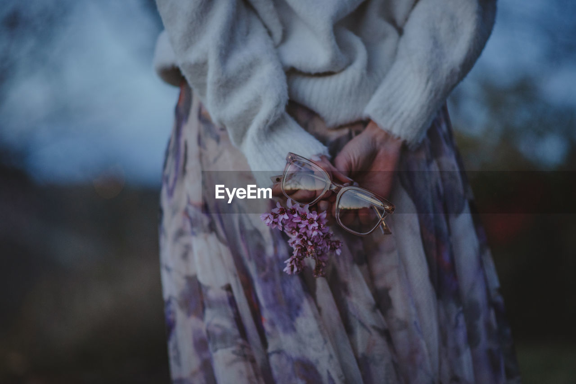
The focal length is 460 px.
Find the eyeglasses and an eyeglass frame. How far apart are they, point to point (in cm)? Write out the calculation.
Eyeglasses: pixel (348, 196), depth ~ 51.4 cm
Eyeglass frame: pixel (339, 193), depth ~ 51.5 cm
Difference across the image ~ 1.0 cm
Depth difference = 51.5 - 51.4 = 0.1 cm
Straight-line distance = sqrt(difference across the image**2 + depth difference**2) = sqrt(1.0**2 + 0.1**2) = 1.0 cm
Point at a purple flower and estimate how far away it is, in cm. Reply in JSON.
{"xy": [303, 235], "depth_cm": 49.7}
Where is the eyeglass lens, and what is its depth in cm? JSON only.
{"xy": [359, 211], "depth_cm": 52.3}
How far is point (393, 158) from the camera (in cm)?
58.2
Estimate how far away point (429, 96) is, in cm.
58.6
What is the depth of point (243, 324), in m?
0.589
